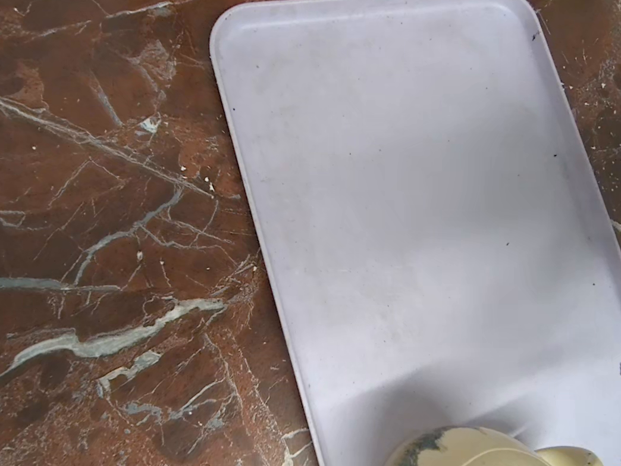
Work out how far point (112, 201) is from the camera's viewpoint. Roughly is fine. About 25 cm
Find the distance between point (115, 269) and the camera. Roughly is fine. About 24 cm
Quick check: how far is point (187, 194) from point (112, 201)? Roughly is fine. About 4 cm
How much larger is the depth of point (307, 160) than that of point (81, 363)? Roughly is fine. About 6 cm
How much distance separates the camera from point (442, 357)? Roughly is fine. About 26 cm
Find the depth of point (187, 194). Roughly is fine. About 26 cm
